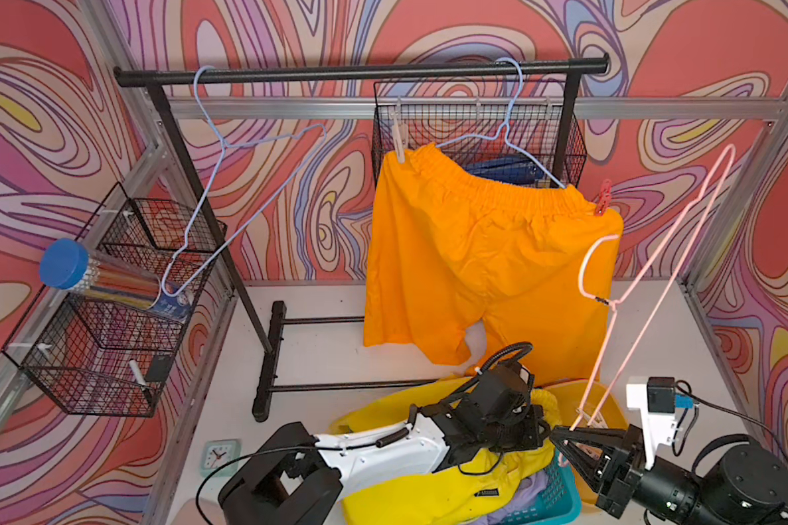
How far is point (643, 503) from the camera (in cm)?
51.1
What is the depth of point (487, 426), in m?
0.659
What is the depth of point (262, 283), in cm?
126.0
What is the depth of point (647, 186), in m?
1.049
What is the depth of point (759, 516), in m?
0.438
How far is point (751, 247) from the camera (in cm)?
104.1
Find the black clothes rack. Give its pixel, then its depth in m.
(274, 385), 1.043 m
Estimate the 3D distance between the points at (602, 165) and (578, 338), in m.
0.414
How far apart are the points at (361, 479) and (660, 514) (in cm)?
31.4
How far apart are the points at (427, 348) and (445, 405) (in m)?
0.400
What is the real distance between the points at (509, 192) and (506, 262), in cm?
12.5
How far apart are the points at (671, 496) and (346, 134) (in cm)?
84.9
